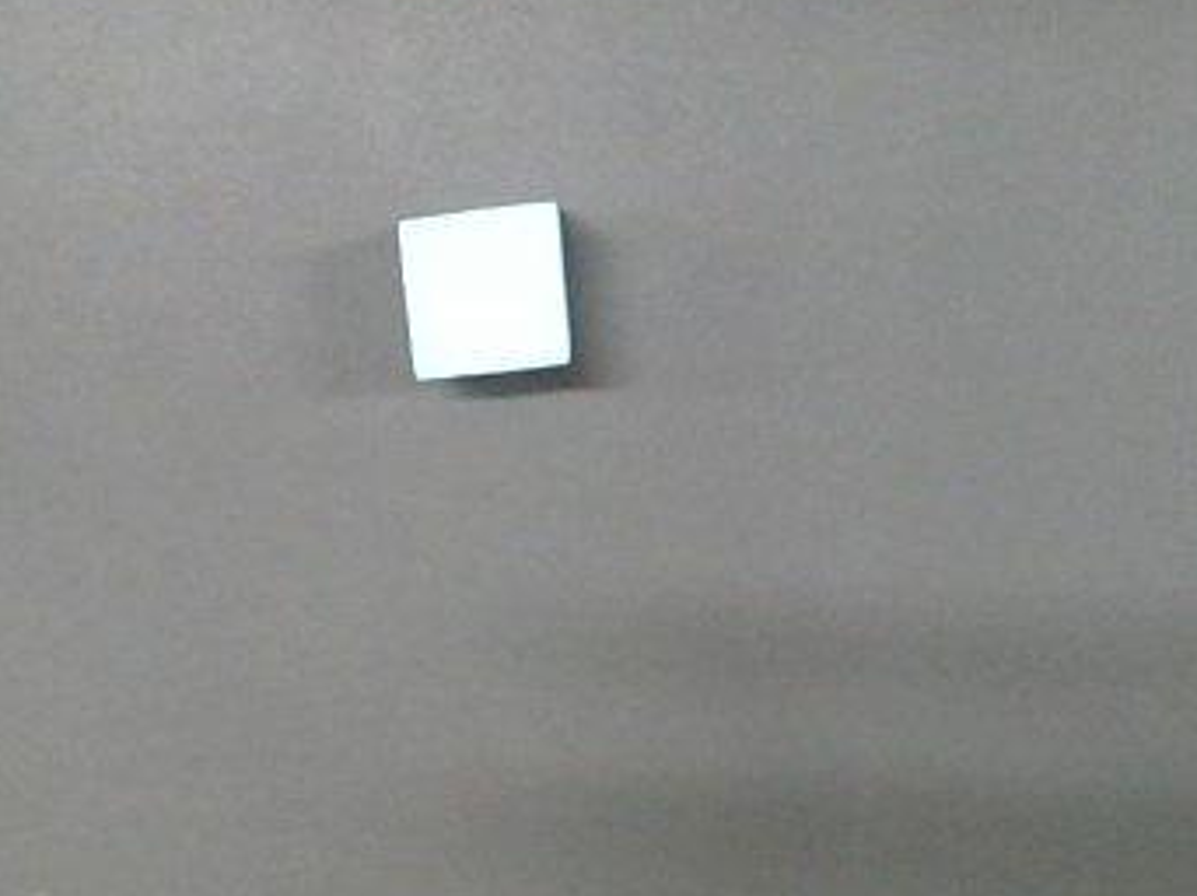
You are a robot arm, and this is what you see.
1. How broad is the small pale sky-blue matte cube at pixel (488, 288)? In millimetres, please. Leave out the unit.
62
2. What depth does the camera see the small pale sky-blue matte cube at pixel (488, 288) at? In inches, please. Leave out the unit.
20.9
